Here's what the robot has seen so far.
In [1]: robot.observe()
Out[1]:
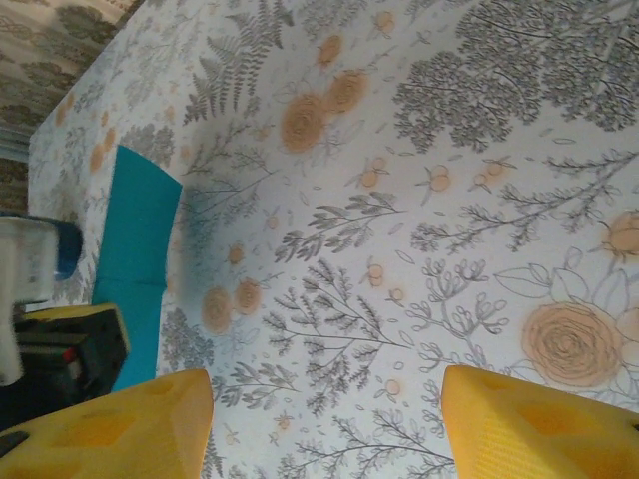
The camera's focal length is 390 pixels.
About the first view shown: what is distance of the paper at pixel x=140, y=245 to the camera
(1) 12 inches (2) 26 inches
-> 1
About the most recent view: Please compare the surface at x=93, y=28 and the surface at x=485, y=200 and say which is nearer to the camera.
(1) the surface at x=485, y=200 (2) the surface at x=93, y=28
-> 1
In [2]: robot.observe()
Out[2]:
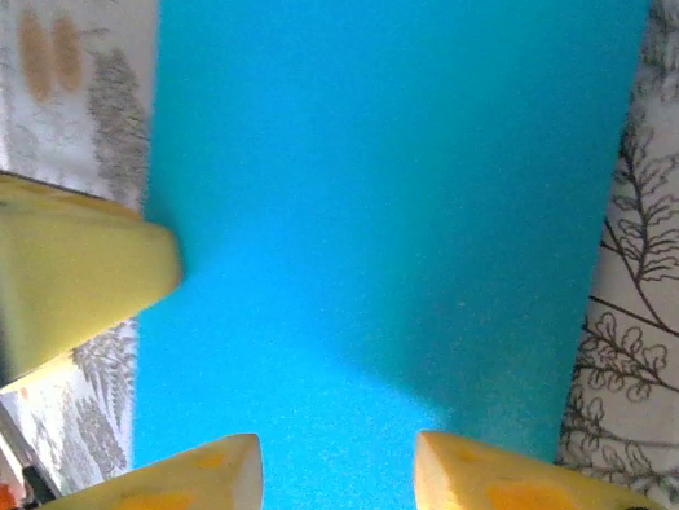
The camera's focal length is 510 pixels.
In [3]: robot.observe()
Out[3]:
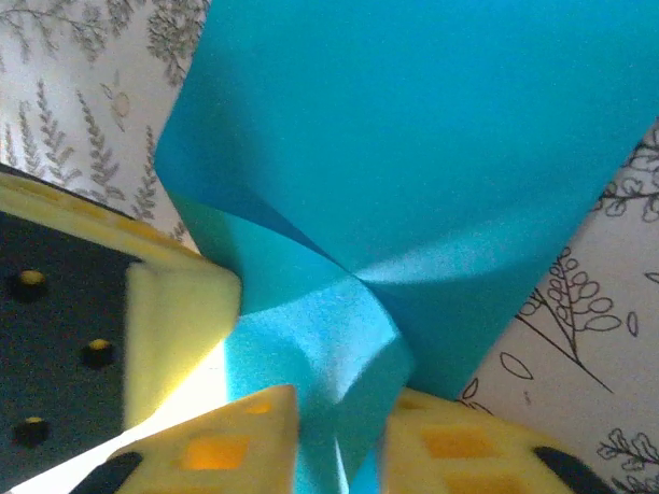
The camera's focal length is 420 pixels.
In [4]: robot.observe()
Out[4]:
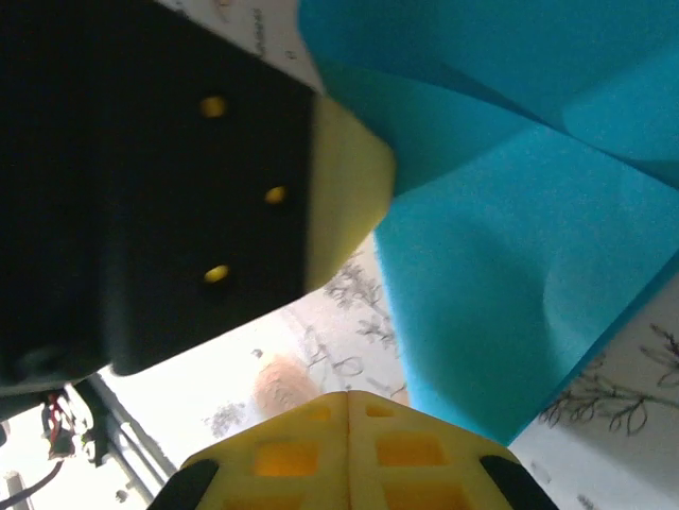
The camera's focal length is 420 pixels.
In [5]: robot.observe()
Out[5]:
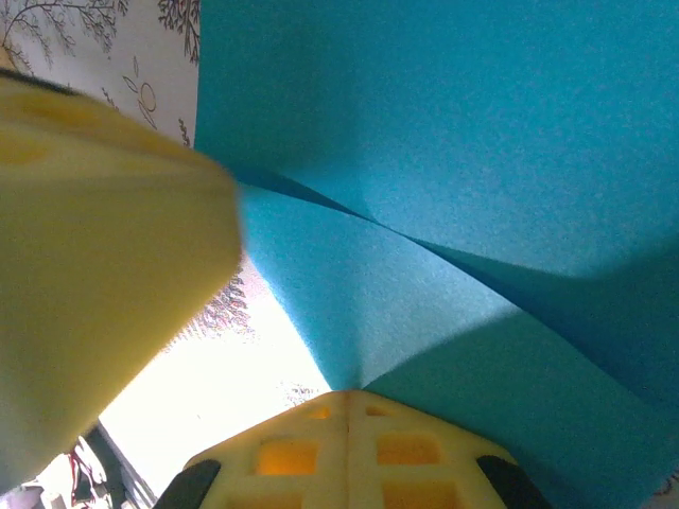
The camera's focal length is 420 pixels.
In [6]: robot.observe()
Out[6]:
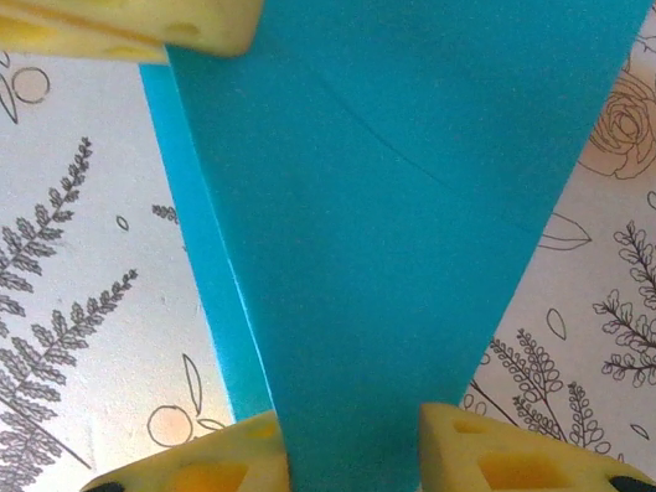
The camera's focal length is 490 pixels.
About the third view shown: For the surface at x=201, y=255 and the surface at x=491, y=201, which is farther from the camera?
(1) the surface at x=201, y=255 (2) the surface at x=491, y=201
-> 1
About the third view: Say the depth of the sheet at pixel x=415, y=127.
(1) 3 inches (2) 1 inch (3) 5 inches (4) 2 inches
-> 1
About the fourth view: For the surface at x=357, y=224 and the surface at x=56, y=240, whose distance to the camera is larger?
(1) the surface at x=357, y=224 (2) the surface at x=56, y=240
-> 1
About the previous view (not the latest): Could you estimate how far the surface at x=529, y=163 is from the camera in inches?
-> 2 inches
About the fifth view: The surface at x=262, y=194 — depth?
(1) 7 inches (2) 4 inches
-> 2
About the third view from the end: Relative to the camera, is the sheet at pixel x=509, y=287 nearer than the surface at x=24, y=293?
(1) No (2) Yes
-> 1
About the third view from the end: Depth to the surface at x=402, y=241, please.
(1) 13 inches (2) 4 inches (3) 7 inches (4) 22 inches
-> 2
